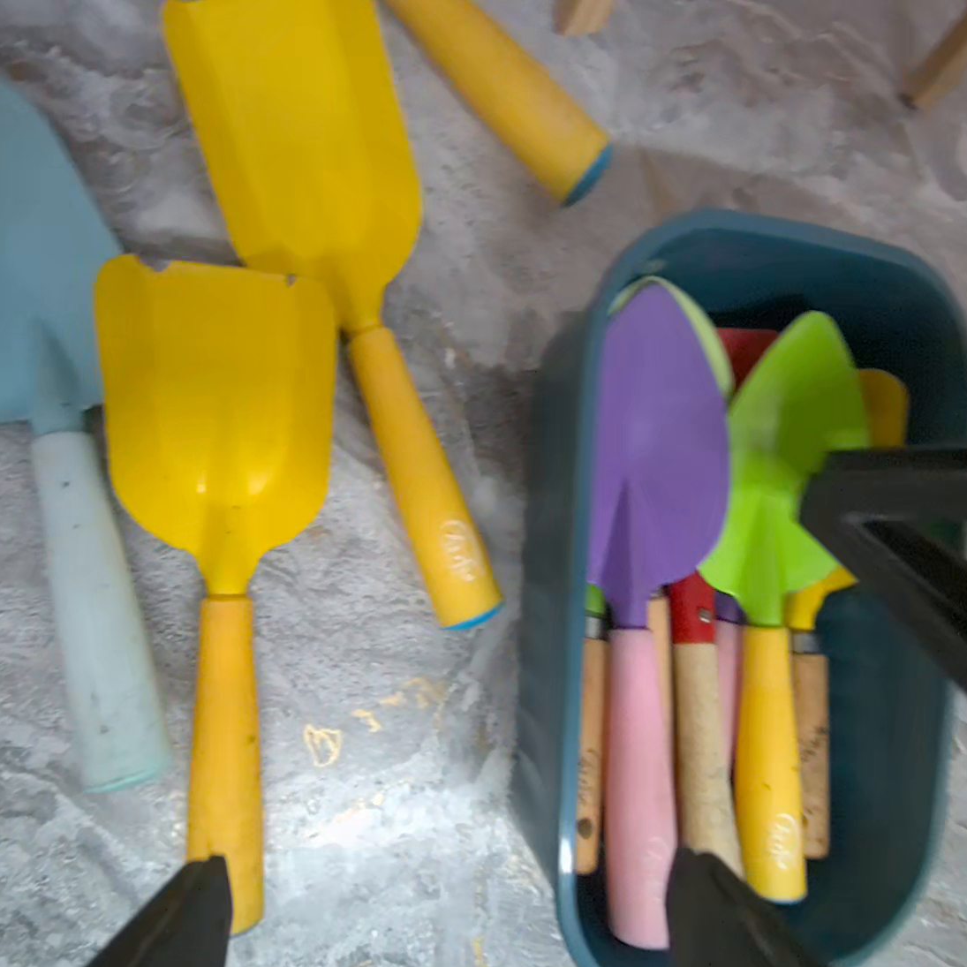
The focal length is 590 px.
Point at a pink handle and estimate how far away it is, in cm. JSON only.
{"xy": [638, 737], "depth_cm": 20.9}
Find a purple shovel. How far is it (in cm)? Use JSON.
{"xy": [661, 435], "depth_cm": 21.3}
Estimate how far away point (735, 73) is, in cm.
25.1
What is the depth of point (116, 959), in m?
0.071
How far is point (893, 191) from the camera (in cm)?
27.9
